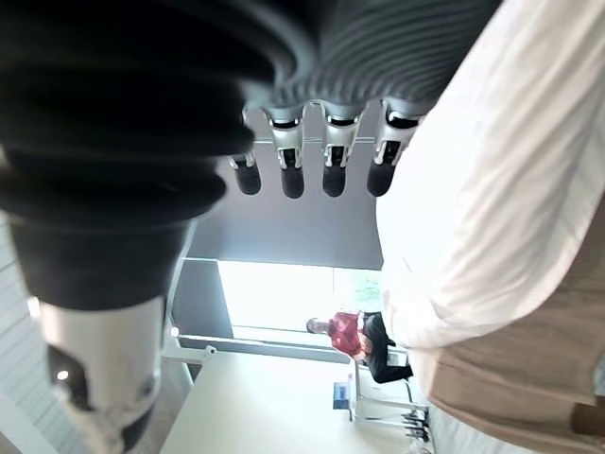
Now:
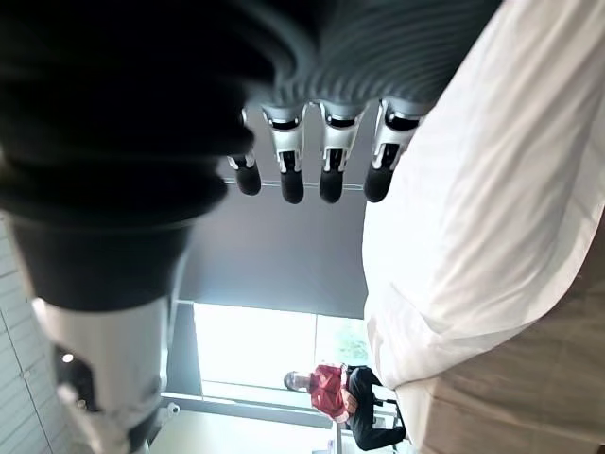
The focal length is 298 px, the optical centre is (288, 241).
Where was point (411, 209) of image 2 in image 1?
[423, 195]
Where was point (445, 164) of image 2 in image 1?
[454, 165]
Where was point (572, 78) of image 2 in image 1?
[572, 114]
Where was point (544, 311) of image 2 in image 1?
[530, 309]
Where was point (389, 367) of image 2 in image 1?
[401, 335]
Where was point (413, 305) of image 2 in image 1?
[421, 287]
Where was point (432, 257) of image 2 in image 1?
[439, 250]
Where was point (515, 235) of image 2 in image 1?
[510, 247]
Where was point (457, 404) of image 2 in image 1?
[457, 366]
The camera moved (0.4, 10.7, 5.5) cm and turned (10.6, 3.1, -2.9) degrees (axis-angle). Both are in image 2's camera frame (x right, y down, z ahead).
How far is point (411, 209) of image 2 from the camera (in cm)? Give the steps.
In image 1: (423, 195)
Lens distortion: small
Without the rotation = (423, 195) rotated by (-10.6, -3.1, 2.9) degrees = (404, 257)
Shift in y = 257 - 209 = 48 px
Pixels from centre = 257 - 241 = 16 px
Depth = (focal length * move down - pixels from centre * move ahead) / shift = (298 * 10.7 - 16 * 5.5) / 48 = (3188.6 - 88) / 48 = 3100.6 / 48 = 64.6 cm
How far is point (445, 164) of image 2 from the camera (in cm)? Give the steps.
In image 1: (454, 165)
Lens distortion: small
Without the rotation = (454, 165) rotated by (-10.6, -3.1, 2.9) degrees = (432, 231)
Shift in y = 231 - 164 = 67 px
Pixels from centre = 231 - 241 = -10 px
Depth = (focal length * move down - pixels from centre * move ahead) / shift = (298 * 10.7 - (-10) * 5.5) / 67 = (3188.6 - (-55)) / 67 = 3243.6 / 67 = 48.4 cm
